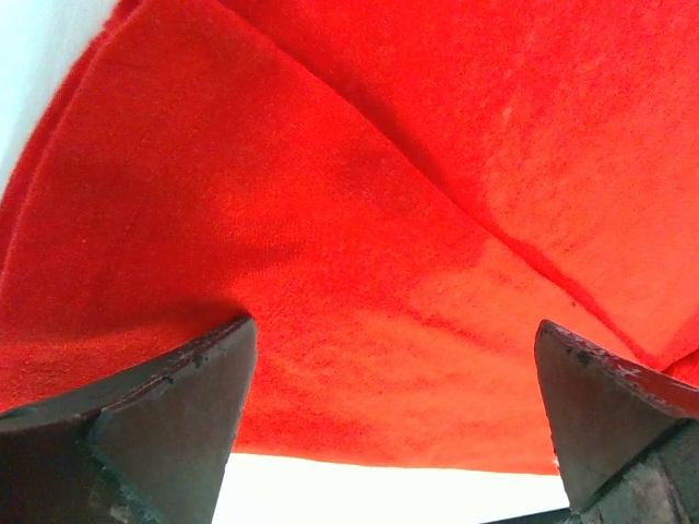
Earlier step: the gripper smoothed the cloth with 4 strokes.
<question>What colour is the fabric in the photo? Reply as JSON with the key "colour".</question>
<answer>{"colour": "red"}</answer>
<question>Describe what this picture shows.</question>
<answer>A piece of soft red fabric with a diagonal fold or edge lies on a white surface, with dark gripper fingers at the lower left and lower right.</answer>
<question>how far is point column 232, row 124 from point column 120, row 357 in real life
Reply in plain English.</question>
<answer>Straight-line distance, point column 120, row 357 to point column 232, row 124: 3.0 in.</answer>
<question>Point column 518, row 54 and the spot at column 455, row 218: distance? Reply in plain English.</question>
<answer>Between point column 518, row 54 and the spot at column 455, row 218, the distance is 2.1 in.</answer>
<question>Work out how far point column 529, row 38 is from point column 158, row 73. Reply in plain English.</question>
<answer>In the real scene, point column 529, row 38 and point column 158, row 73 are separated by 3.8 in, point to point.</answer>
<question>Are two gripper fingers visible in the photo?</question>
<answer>Yes, two are visible.</answer>
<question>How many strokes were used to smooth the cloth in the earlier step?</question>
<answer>The cloth was smoothed with 4 strokes.</answer>
